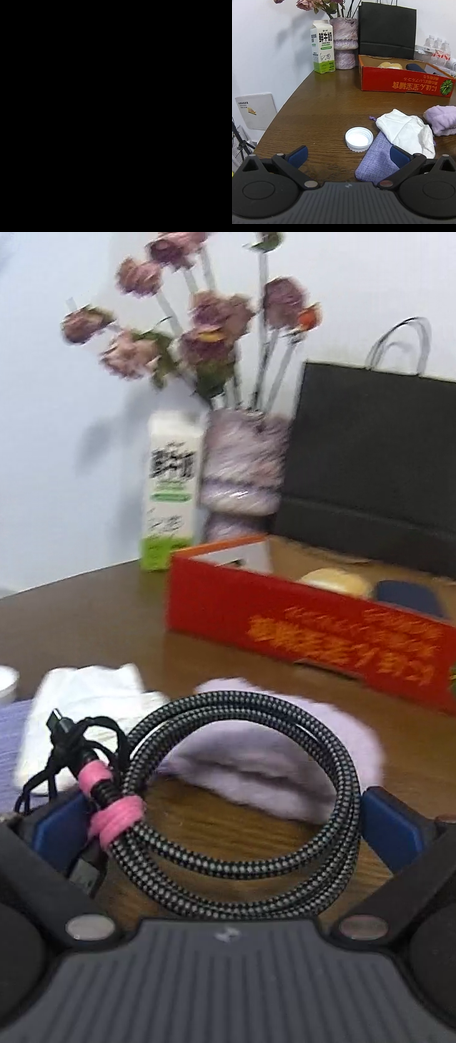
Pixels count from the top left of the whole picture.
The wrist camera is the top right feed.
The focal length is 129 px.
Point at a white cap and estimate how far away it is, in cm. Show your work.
Location: (359, 139)
Edge pixels: (345, 139), (373, 139)
Size in the image = 373 - 345 = 28 px
Actual size: about 4.1 cm
Depth = focal length * actual size / size in the image = 129 * 4.1 / 28 = 18.9 cm
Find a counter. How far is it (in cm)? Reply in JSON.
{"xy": [323, 103], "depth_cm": 30.6}
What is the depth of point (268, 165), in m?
0.080
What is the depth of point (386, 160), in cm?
16.2
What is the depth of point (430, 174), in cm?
5.9
